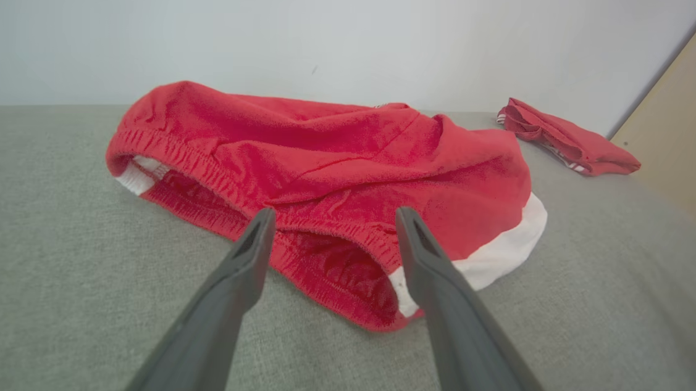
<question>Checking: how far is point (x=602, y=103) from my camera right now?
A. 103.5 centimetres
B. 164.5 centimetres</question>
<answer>A. 103.5 centimetres</answer>
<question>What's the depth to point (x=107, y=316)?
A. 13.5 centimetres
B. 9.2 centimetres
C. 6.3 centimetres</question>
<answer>A. 13.5 centimetres</answer>
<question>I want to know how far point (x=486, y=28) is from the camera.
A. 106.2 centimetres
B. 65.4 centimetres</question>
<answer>B. 65.4 centimetres</answer>
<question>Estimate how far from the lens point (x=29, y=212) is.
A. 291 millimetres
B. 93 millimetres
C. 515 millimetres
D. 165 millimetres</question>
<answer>D. 165 millimetres</answer>
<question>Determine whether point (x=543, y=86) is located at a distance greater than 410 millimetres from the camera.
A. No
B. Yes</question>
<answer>B. Yes</answer>
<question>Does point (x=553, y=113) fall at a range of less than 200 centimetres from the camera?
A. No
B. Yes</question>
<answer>B. Yes</answer>
